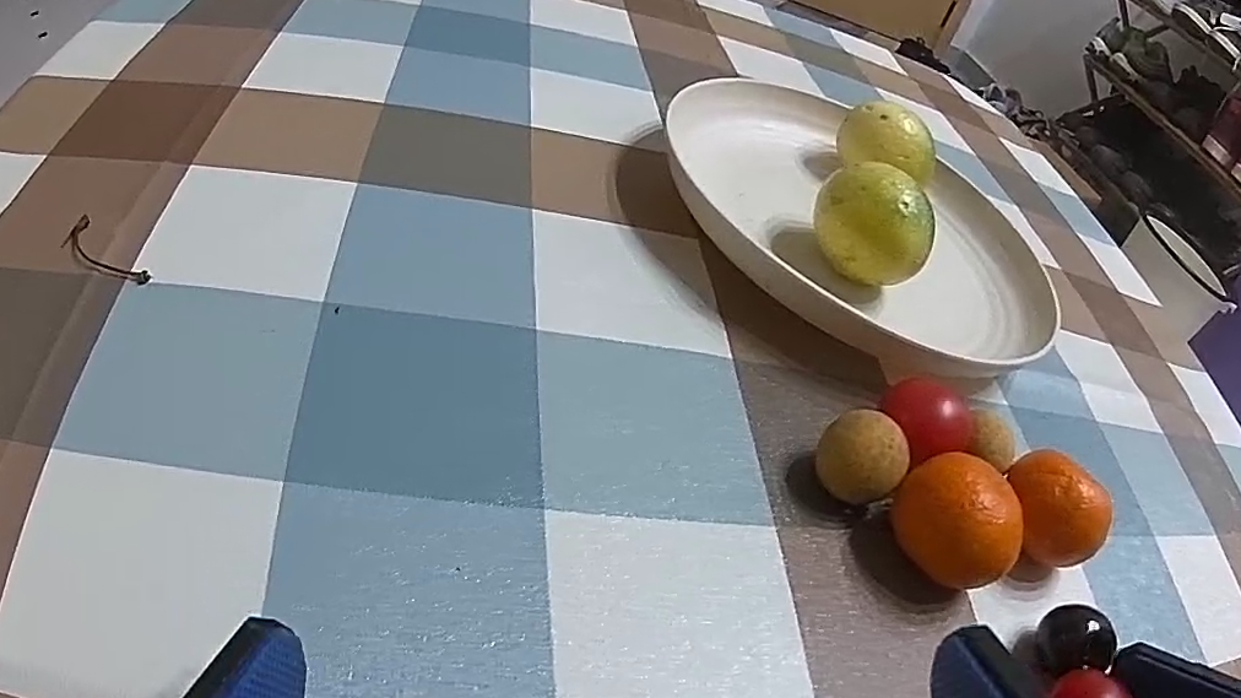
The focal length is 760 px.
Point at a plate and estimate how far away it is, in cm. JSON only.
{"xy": [757, 157], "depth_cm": 34.6}
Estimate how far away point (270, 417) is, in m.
0.181
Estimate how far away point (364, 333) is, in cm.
20.9
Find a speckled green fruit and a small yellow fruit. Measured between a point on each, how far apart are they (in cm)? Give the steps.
Speckled green fruit: at (872, 217), depth ≈ 26.4 cm
Small yellow fruit: at (859, 455), depth ≈ 20.6 cm
Offset in the image plane ≈ 8.8 cm
Depth offset = 26.4 − 20.6 = 5.8 cm
Straight-line distance = √(offset in the image plane² + depth offset²) = √(8.8² + 5.8²) = 10.5 cm
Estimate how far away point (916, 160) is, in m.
0.334
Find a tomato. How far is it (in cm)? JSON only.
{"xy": [1090, 693], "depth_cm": 16.8}
